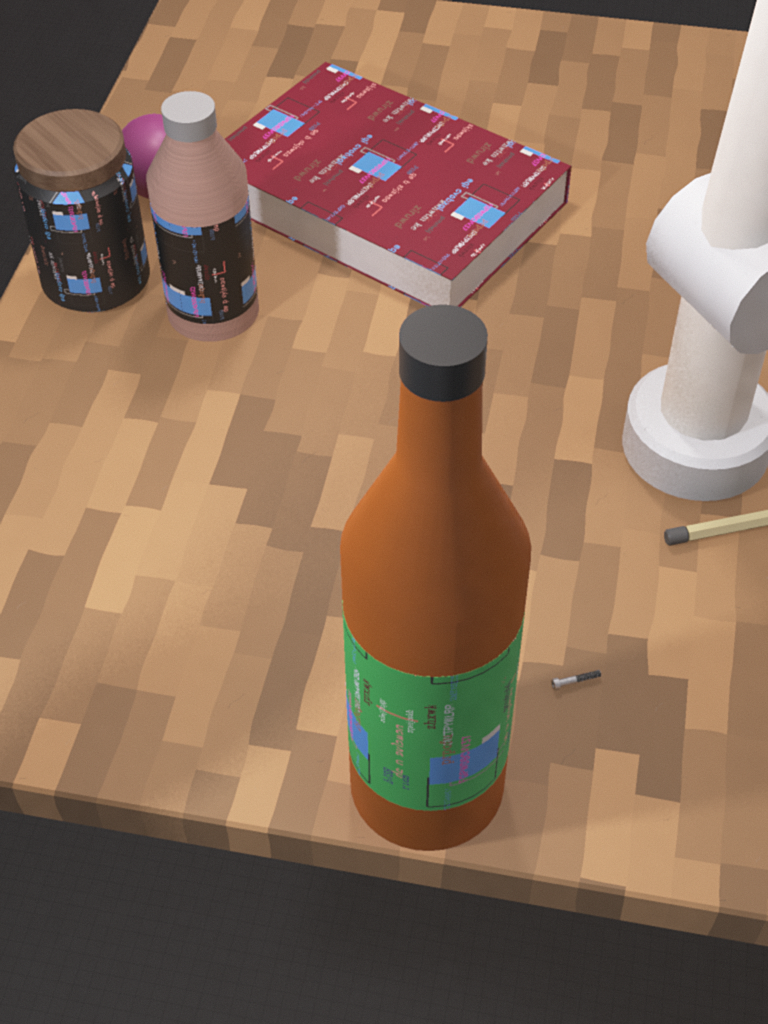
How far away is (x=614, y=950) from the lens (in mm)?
1449

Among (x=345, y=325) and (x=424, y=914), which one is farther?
(x=424, y=914)

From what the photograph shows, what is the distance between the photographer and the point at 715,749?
29.21 inches

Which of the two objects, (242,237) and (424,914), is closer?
(242,237)

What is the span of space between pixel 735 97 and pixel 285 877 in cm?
102.3

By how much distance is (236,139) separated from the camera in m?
1.013

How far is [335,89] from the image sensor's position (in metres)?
1.050

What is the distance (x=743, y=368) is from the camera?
787 millimetres

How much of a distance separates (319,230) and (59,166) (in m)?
0.182

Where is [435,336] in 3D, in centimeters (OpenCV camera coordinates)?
(1.7, -5.9, 49.9)

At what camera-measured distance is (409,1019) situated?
4.615 feet

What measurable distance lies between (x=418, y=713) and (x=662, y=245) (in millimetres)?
294

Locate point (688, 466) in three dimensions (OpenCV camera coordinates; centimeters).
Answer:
(16.9, -2.5, 82.1)

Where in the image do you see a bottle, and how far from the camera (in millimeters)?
(433, 603), 560 millimeters

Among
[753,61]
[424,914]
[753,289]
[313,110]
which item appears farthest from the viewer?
[424,914]

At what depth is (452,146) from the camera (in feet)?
3.303

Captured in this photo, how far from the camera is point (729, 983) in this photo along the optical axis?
1428mm

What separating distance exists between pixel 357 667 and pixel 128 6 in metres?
2.165
